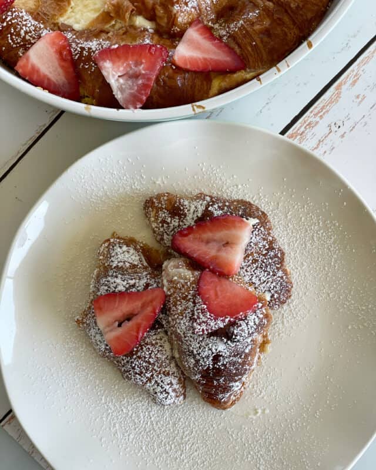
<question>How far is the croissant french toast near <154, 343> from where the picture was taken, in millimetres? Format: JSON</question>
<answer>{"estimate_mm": 507}</answer>
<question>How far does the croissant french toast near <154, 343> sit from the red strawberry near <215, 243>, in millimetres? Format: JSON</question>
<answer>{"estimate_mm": 76}</answer>
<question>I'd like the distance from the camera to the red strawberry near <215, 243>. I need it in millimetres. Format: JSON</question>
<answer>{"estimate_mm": 496}</answer>
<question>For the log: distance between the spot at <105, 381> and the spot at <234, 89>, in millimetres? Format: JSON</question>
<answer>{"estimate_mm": 210}</answer>
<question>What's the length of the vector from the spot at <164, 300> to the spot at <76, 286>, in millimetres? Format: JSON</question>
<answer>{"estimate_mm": 65}</answer>
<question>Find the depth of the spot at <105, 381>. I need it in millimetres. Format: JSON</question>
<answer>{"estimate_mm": 524}</answer>
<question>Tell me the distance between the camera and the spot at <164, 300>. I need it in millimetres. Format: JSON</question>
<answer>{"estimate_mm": 498}</answer>
